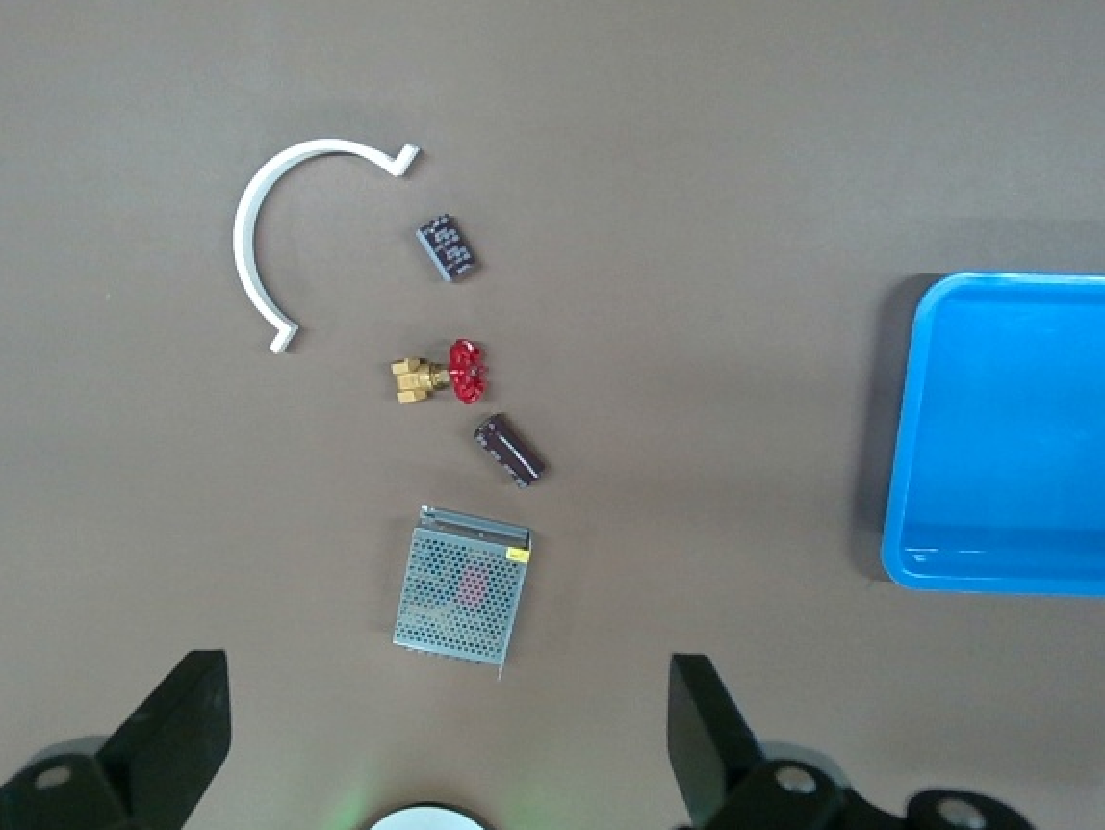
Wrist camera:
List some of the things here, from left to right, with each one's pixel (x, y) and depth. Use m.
1. white curved plastic part: [266, 178]; 0.587 m
2. brass valve: [416, 380]; 0.611 m
3. blue plastic tray: [998, 482]; 0.631 m

